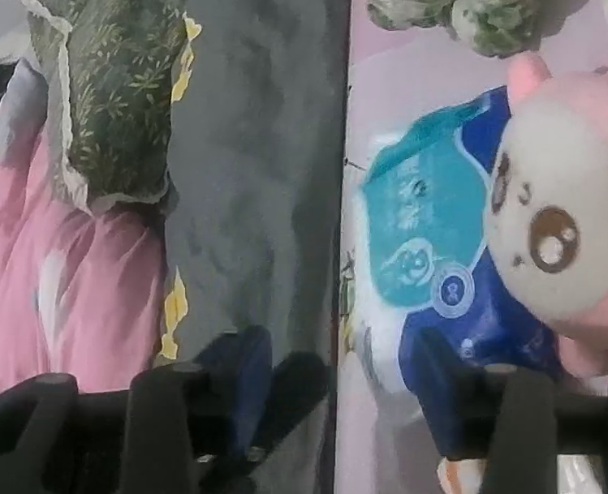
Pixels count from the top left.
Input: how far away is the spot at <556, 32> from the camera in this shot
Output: The depth is 26.0 cm.
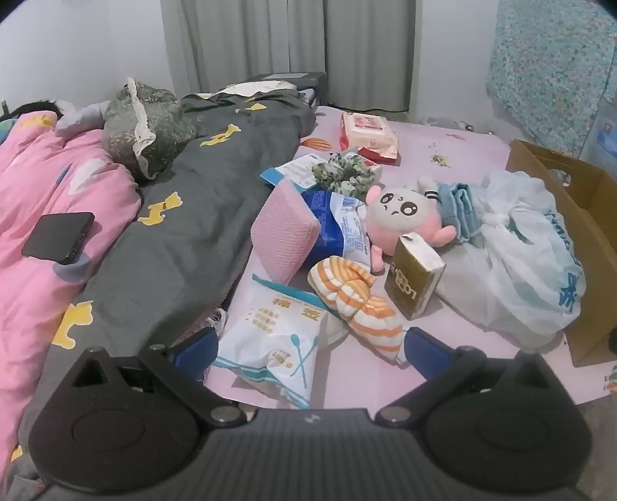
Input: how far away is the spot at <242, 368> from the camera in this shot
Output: The depth is 20.9 cm.
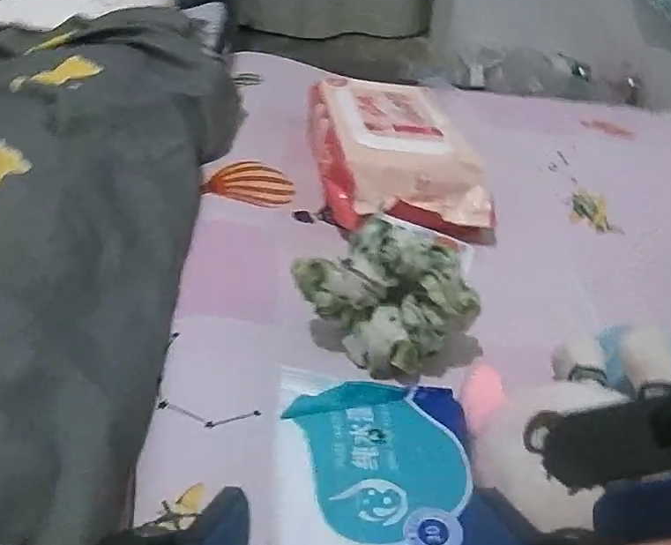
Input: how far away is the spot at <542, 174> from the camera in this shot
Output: The depth is 55.8 cm.
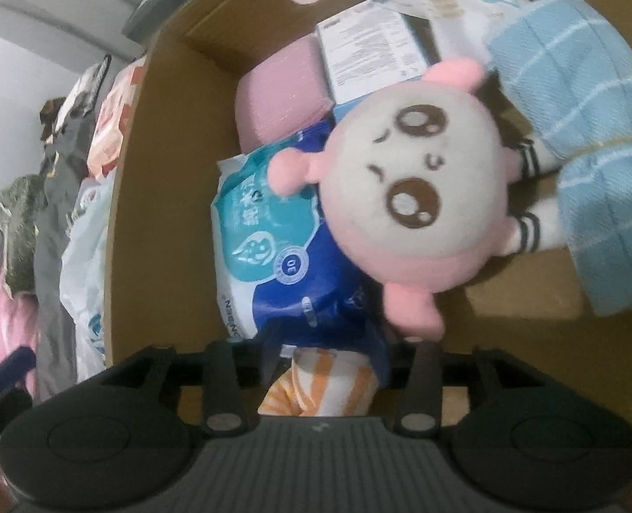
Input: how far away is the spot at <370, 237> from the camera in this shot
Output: The depth is 13.4 cm.
